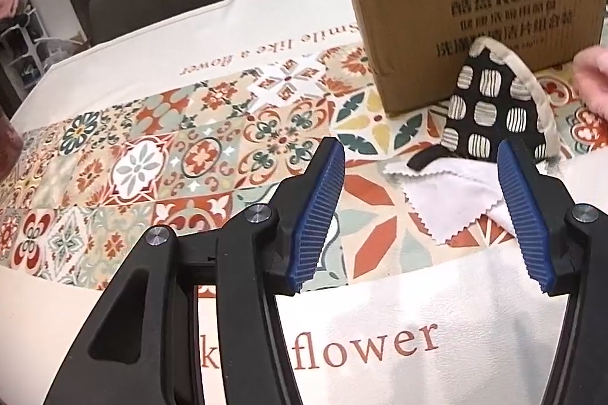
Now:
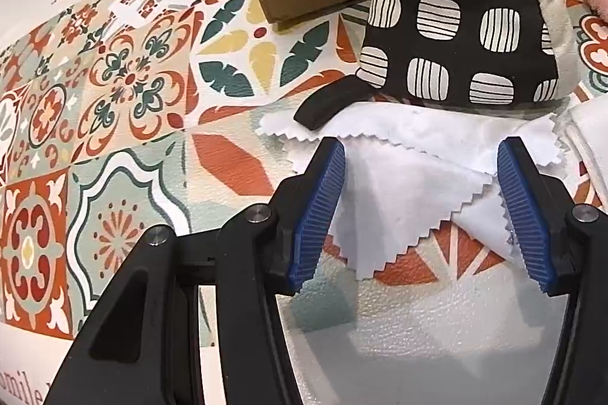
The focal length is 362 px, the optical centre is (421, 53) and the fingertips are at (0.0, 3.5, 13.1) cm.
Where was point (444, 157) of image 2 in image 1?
[486, 182]
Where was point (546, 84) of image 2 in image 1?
[539, 147]
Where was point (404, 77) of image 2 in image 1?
[467, 145]
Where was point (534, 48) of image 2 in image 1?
[534, 129]
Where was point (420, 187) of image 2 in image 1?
[471, 197]
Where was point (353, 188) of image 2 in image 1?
[436, 197]
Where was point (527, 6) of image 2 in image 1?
[530, 107]
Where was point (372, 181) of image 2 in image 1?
[446, 194]
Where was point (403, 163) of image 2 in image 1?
[463, 185]
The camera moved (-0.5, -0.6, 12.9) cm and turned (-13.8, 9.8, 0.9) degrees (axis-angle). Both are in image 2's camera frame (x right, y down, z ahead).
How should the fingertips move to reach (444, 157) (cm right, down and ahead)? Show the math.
Match in image 1: (486, 182)
Lens distortion: too large to triangulate
Depth by eye ~ 12.3 cm
Right of the camera ~ 0.8 cm
Down from the camera ~ 3.7 cm
Offset = (right, down, depth) - fingertips = (0.8, 3.7, 12.3) - (0.0, 3.5, 13.1) = (0.8, 0.2, -0.8) cm
Between the fingers? yes
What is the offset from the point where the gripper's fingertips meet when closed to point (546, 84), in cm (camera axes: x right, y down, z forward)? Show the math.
Match in image 1: (539, 147)
Lens distortion: too large to triangulate
Depth by eye ~ 12.7 cm
Right of the camera ~ 4.6 cm
Down from the camera ~ 1.1 cm
Offset = (right, down, depth) - fingertips = (4.6, 1.1, 12.7) - (0.0, 3.5, 13.1) = (4.6, -2.4, -0.4) cm
Between the fingers? no
